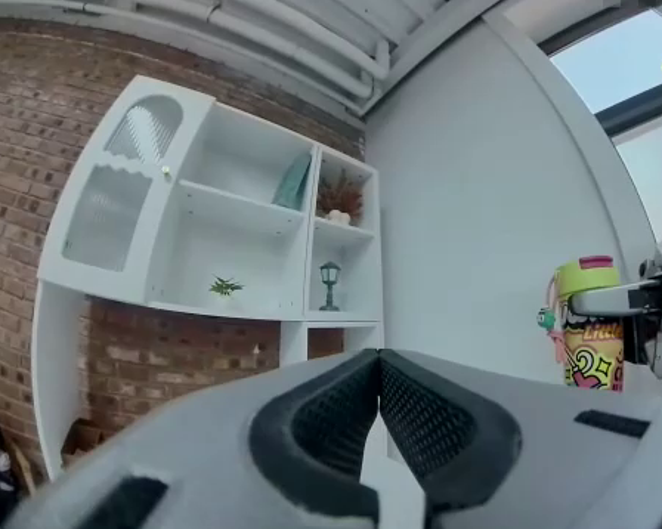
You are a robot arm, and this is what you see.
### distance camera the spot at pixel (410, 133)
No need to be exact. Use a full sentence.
Measured from the camera, the spot at pixel (410, 133) is 42 in away.

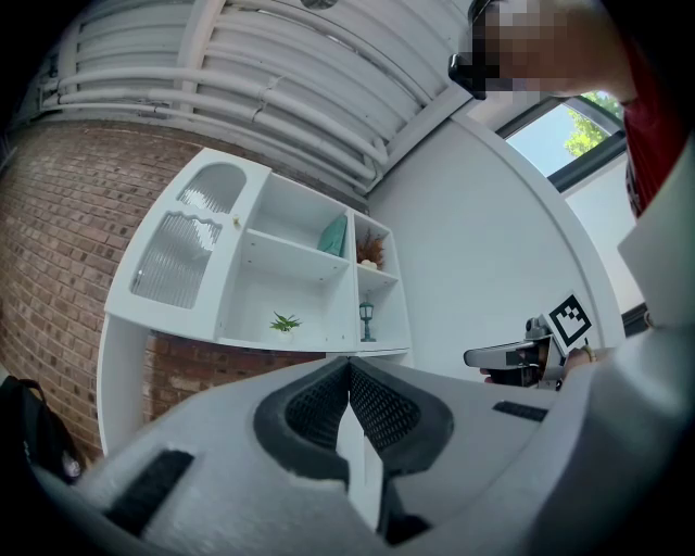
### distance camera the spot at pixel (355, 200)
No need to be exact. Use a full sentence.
Measured from the camera, the spot at pixel (355, 200) is 60 in away.

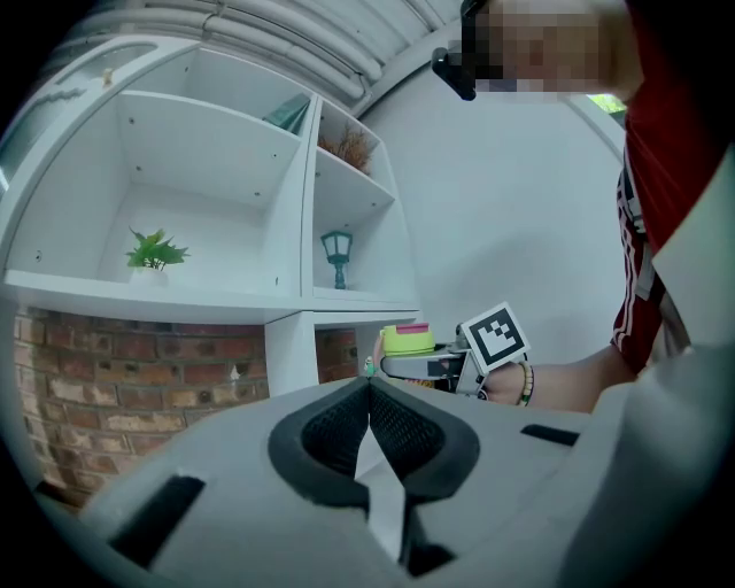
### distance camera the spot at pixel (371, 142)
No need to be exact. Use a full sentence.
Measured from the camera, the spot at pixel (371, 142) is 21 in away.

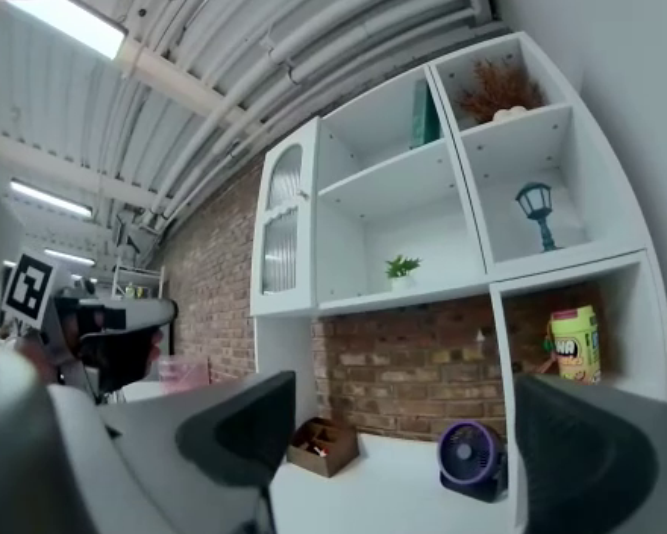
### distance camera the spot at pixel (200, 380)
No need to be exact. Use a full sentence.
Measured from the camera, the spot at pixel (200, 380) is 64 in away.

